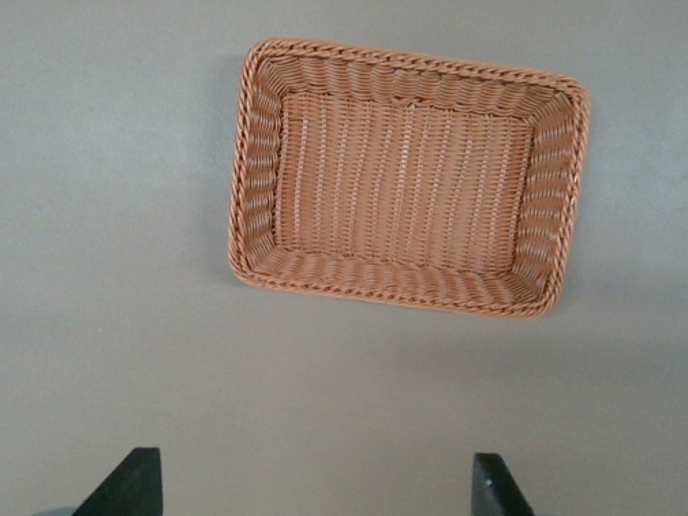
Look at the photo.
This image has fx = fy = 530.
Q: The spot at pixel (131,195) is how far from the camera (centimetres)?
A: 59.7
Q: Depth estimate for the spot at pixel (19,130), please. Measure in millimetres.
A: 589
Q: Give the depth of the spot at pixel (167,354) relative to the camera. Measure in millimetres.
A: 615
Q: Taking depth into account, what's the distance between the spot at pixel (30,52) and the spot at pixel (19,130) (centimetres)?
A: 8.4
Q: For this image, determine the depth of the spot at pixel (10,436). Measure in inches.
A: 24.7
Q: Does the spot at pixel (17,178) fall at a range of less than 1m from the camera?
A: Yes.
